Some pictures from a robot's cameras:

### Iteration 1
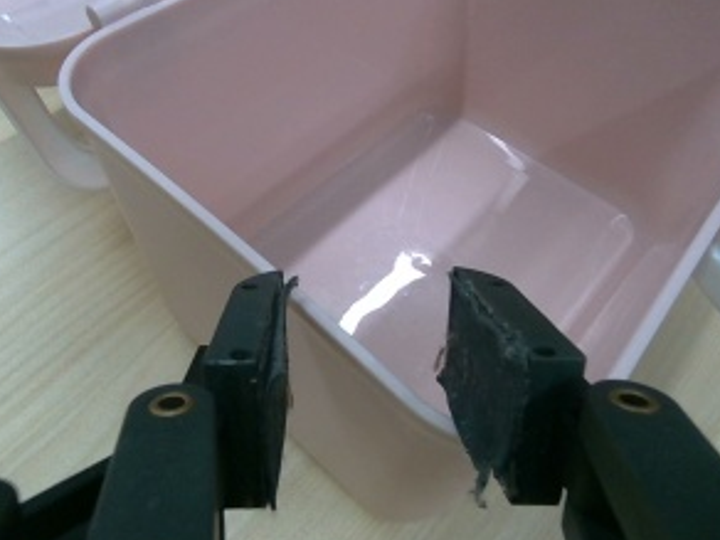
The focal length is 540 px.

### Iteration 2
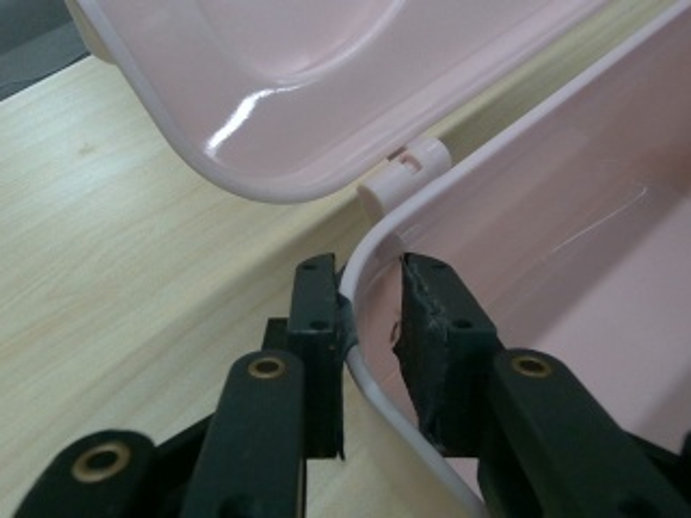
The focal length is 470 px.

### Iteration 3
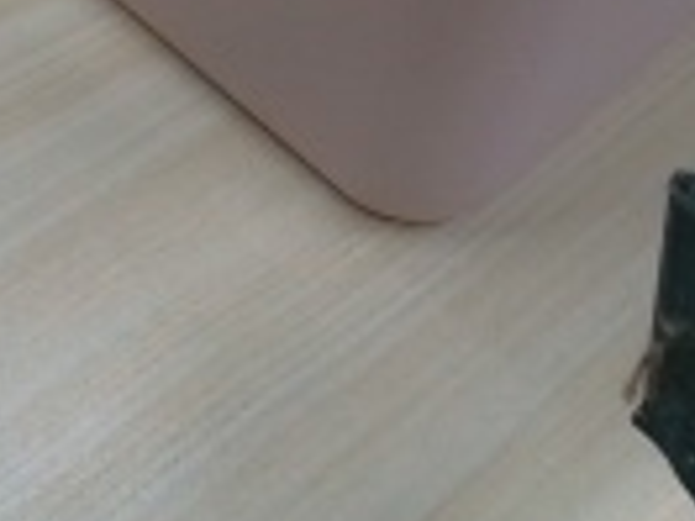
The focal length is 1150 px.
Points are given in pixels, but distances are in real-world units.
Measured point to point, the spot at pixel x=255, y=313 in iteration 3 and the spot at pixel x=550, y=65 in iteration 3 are 6.6 cm apart.
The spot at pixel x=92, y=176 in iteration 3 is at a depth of 21.3 cm.
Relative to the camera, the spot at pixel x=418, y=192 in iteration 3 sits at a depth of 20.4 cm.
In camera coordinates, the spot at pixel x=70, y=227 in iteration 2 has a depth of 25.9 cm.
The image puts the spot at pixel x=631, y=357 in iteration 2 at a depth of 20.3 cm.
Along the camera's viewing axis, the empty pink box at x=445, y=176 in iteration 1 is 30.1 cm out.
